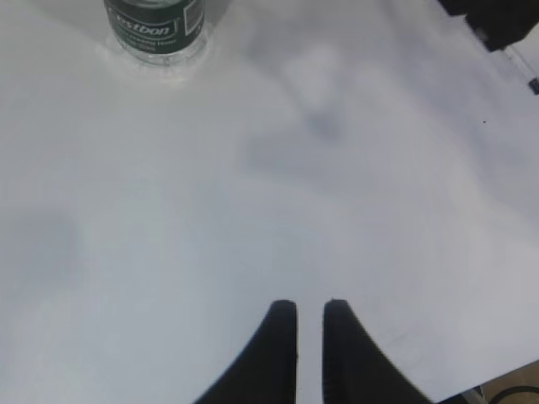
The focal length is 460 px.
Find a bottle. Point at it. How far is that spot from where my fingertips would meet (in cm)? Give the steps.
Where the fingertips would meet: pixel (310, 334), depth ≈ 12.0 cm
Bottle: pixel (157, 30), depth ≈ 26.7 cm
Ahead = object depth - fingertip depth = 26.7 - 12.0 = 14.7 cm
Right of the fingertips ≈ -8.4 cm
Down from the fingertips ≈ -13.5 cm
Total distance = √(ahead² + right² + down²) = √(14.7² + (-8.4)² + (-13.5)²) = 21.7 cm
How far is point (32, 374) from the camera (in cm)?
28.1
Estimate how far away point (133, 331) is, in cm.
29.5
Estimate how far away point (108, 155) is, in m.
0.306
